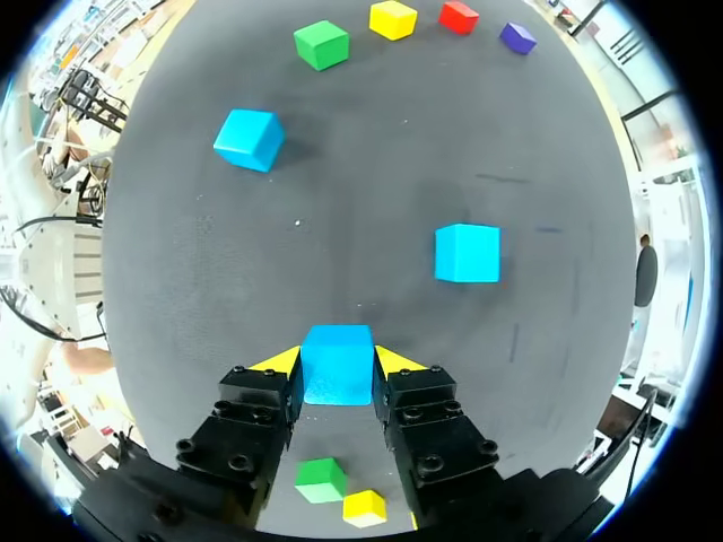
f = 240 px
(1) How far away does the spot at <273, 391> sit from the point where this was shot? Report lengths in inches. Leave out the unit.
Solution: 2.6
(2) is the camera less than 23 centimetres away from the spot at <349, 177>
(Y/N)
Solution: Y.
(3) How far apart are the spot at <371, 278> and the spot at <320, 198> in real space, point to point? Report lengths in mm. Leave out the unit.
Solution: 56
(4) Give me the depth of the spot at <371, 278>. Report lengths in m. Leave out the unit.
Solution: 0.138
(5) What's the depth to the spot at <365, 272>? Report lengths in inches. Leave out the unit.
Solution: 5.4
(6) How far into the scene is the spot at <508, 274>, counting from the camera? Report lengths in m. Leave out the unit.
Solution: 0.135
